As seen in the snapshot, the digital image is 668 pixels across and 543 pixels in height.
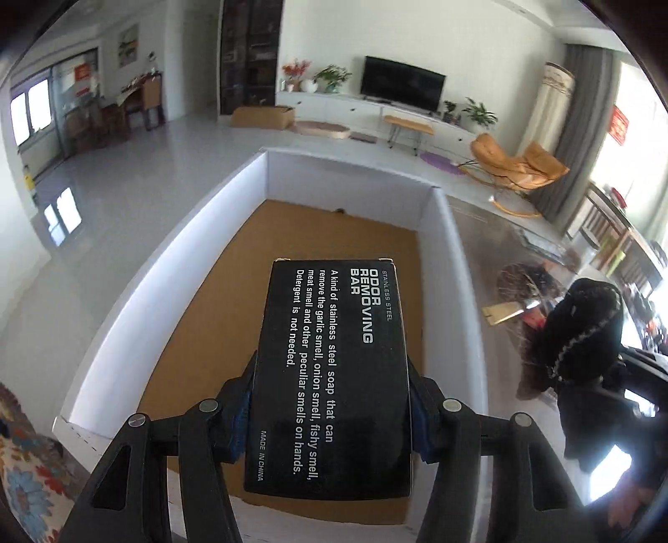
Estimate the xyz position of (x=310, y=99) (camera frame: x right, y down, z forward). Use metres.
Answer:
(-0.188, -2.138, 2.268)

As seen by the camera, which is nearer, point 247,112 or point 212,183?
point 212,183

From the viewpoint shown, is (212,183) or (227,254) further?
(212,183)

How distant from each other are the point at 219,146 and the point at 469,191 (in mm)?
2412

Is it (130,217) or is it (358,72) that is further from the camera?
(358,72)

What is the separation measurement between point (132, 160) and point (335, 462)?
337.2 cm

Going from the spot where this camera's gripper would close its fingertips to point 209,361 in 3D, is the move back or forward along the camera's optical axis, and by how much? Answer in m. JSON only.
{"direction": "forward", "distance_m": 0.115}

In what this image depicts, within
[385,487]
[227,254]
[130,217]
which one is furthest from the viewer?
[130,217]

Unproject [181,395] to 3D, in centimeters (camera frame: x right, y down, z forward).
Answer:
(-15.1, 10.9, 21.6)

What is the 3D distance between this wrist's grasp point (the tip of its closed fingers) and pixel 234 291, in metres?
0.21

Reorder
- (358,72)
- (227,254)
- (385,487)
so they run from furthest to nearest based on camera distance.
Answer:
(358,72) > (227,254) > (385,487)

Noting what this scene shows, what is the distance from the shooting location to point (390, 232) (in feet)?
1.38

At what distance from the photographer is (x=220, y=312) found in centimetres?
28.5

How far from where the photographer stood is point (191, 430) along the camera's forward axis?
0.203 ft

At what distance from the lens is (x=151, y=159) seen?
2.01m

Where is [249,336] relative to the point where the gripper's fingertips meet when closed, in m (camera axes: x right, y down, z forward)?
(-0.085, 0.016, 0.137)

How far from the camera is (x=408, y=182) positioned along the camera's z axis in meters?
0.36

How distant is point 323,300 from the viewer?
0.11m

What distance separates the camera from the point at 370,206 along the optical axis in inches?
15.75

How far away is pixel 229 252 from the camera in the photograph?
1.142 feet

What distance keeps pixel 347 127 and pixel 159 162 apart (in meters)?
2.06

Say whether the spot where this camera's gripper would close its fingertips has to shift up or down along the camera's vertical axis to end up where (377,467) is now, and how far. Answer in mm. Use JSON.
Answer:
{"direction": "down", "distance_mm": 25}

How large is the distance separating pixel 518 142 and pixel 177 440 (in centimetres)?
349.4

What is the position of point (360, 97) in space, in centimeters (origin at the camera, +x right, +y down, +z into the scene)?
(36.8, -216.3, 223.5)

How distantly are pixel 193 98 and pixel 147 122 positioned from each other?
0.85 m

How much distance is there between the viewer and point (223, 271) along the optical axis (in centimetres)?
32.4

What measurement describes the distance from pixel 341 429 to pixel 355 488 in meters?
0.02
